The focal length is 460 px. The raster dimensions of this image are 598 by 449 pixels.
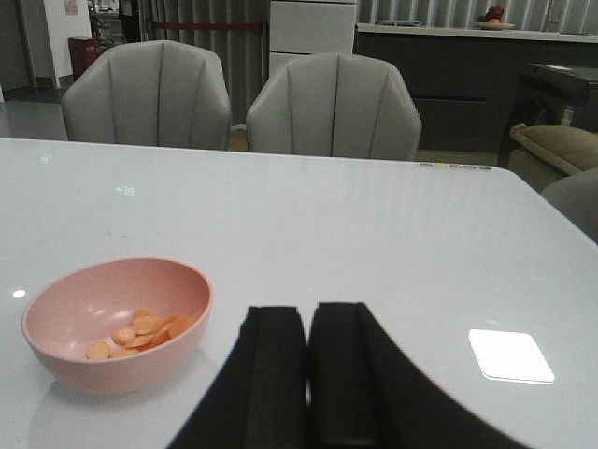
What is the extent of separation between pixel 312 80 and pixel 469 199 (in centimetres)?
71.1

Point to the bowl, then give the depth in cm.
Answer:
(116, 323), 38.9 cm

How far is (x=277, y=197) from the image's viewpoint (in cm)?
70.7

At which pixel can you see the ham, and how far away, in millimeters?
[141,334], 383 millimeters

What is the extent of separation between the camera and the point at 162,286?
403 mm

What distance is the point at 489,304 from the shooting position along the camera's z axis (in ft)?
1.54

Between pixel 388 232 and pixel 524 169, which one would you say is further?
pixel 524 169

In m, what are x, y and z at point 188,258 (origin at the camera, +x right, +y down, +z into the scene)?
(-0.124, 0.052, 0.527)

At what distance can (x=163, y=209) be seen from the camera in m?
0.65

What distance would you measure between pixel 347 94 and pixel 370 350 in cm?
126.5

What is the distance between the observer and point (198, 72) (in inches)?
52.20

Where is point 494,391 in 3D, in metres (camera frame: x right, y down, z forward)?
(0.154, 0.138, 0.361)

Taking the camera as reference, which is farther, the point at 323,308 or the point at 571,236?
the point at 571,236

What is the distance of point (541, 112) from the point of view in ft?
5.83

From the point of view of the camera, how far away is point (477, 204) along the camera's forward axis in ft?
2.35

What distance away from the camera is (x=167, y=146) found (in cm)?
139.8

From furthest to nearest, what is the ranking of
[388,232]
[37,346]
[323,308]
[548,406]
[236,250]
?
1. [388,232]
2. [236,250]
3. [548,406]
4. [37,346]
5. [323,308]

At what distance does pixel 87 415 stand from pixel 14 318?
0.15 m

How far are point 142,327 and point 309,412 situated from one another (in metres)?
0.33
